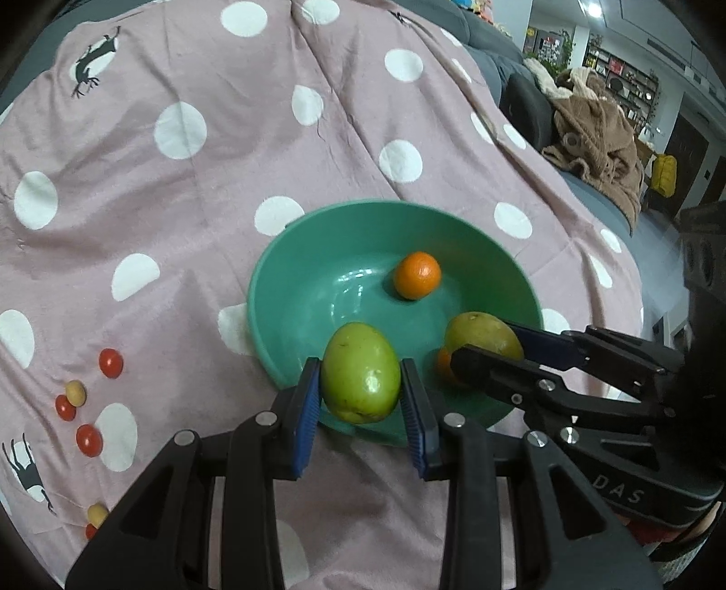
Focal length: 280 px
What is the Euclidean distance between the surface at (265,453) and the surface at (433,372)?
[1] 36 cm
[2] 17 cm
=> [2]
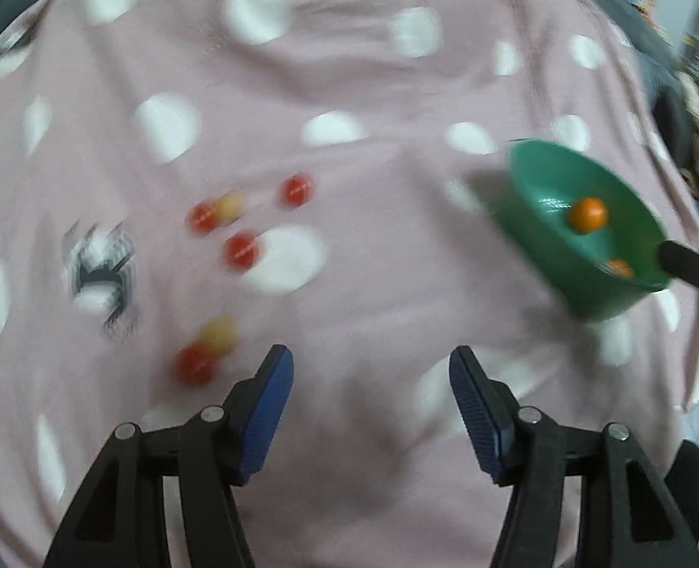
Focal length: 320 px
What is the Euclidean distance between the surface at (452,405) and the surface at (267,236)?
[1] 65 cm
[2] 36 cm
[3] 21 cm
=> [3]
